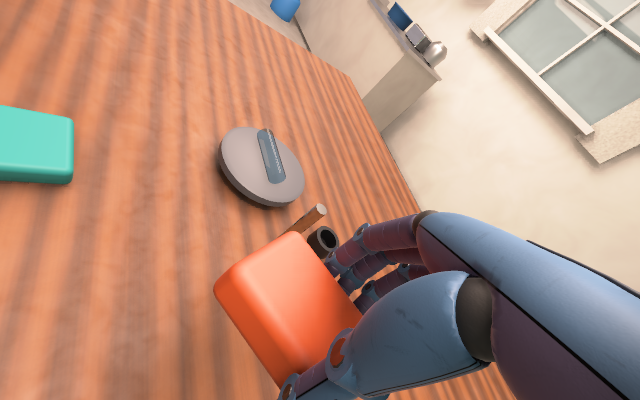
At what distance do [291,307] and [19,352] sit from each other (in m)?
0.273

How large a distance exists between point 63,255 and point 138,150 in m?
0.179

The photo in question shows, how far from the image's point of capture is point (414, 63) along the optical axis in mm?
2456

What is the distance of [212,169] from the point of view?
48.0 centimetres

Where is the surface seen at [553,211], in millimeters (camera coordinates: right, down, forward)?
(1853, 91, 2165)

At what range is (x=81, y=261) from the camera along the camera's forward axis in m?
0.297

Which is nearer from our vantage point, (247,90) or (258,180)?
(258,180)

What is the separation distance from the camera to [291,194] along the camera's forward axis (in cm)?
51.7

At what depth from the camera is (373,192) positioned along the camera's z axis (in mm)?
822

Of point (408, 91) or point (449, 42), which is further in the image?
point (449, 42)

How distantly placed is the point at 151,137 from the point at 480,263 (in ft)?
1.611

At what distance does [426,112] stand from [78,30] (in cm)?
312.7

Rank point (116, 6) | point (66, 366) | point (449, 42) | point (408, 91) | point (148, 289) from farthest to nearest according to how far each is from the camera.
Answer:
point (449, 42) > point (408, 91) > point (116, 6) > point (148, 289) > point (66, 366)

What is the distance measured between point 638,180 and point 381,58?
2.095 metres

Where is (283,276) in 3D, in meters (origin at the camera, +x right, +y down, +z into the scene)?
(-0.021, 0.044, 0.155)

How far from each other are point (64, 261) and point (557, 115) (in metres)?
3.014

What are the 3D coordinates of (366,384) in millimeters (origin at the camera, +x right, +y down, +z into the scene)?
(16, 65, 96)

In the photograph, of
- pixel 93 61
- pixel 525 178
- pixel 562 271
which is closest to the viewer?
pixel 562 271

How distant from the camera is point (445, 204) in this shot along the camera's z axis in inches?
109.85

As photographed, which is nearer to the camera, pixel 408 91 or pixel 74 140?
pixel 74 140

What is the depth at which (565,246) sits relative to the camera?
2.091 metres

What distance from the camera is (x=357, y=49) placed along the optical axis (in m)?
2.763

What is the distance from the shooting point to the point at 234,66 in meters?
0.707
